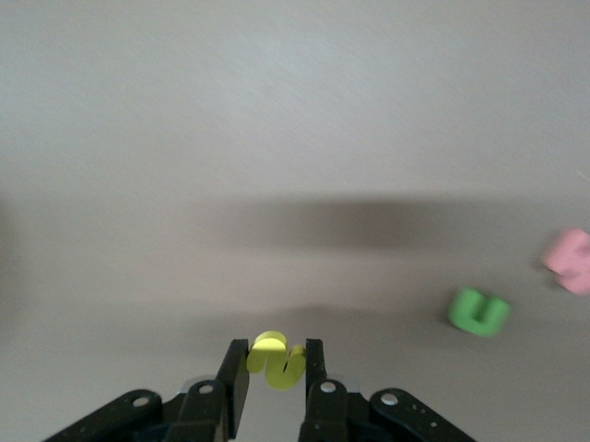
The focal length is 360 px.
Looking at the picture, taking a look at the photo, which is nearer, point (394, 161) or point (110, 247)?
point (394, 161)

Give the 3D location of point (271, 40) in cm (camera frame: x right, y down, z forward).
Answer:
(-1.4, -10.1, 19.4)

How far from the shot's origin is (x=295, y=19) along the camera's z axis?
0.19 metres

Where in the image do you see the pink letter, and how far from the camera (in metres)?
(571, 261), 0.190 metres

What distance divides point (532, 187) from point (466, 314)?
0.258 ft

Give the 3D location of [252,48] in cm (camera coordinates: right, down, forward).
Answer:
(-2.5, -9.8, 19.6)

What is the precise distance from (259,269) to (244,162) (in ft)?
0.21

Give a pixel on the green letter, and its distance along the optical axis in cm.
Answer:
(478, 312), 20.5 cm

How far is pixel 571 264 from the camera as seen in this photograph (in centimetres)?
19.0

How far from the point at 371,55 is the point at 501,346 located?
0.607 feet

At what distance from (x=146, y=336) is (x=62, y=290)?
2.60 inches

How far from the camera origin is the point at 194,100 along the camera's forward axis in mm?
206

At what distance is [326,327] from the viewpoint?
22.4 centimetres

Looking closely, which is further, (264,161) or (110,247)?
(110,247)

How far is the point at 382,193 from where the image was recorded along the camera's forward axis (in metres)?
0.20

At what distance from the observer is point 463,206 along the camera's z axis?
0.20 meters

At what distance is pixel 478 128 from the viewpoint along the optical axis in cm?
19.0

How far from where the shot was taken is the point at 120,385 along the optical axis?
25.3 centimetres
